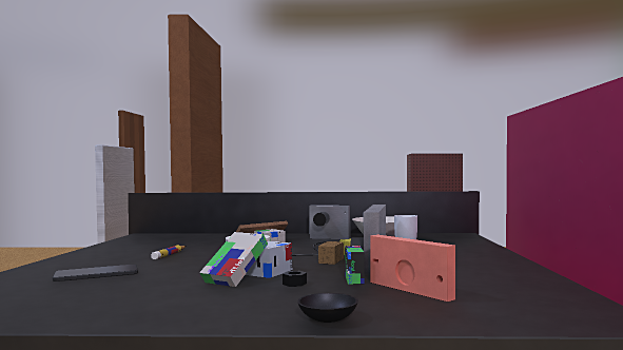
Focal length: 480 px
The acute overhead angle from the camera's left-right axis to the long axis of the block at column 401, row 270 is 53 degrees.
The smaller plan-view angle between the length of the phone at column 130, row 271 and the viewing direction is 67 degrees.
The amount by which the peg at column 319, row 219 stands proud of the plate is 4.4 cm.
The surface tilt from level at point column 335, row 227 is 90 degrees.
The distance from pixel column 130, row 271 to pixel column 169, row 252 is 20.8 cm.
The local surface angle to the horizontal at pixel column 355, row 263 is 90 degrees.
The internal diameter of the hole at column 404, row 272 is 4.4 cm.
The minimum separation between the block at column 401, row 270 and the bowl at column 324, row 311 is 15.2 cm.
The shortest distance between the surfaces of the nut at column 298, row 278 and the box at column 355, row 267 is 7.5 cm.
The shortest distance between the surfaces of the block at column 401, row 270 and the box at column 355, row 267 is 1.2 cm.
